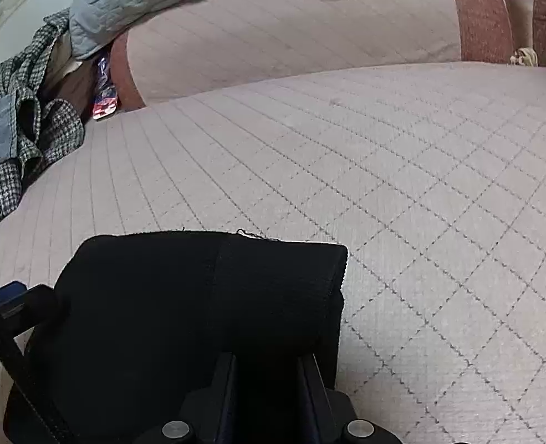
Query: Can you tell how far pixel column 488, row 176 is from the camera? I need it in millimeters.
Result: 238 millimeters.
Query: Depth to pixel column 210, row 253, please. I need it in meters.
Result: 0.152 meters.
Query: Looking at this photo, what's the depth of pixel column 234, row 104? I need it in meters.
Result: 0.476 meters.
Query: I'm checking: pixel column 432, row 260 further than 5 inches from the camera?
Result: Yes.
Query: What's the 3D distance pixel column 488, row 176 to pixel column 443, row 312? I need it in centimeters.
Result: 13.8 centimeters.
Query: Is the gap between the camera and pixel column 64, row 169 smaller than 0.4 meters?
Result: No.
